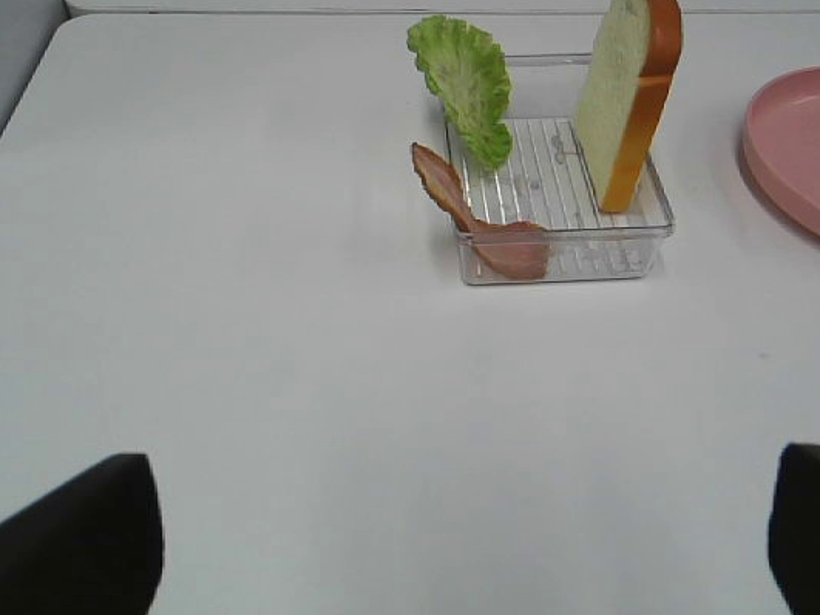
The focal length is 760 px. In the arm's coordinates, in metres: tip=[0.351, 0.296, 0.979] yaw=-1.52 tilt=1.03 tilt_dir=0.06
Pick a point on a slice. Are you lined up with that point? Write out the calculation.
Slice: at (638, 40)
Going straight down, the gripper lands: below the picture
Offset right in the picture ≈ 0.105 m
Offset up in the picture ≈ 0.356 m
Picture right, in the arm's axes = (cos(yaw), sin(yaw)) = (cos(-1.52), sin(-1.52)) = (0.051, -0.999)
Picture up, in the arm's axes = (-sin(yaw), cos(yaw)) = (0.999, 0.051)
Move = offset right * picture right + offset up * picture up = 0.105 * (0.051, -0.999) + 0.356 * (0.999, 0.051) = (0.361, -0.087) m
Target = tip + move = (0.351, 0.296) + (0.361, -0.087) = (0.712, 0.209) m
Distance to move = sqrt(0.361^2 + (-0.087)^2) = 0.371 m
Lined up (within 0.02 m)? 0.371 >= 0.02, so no
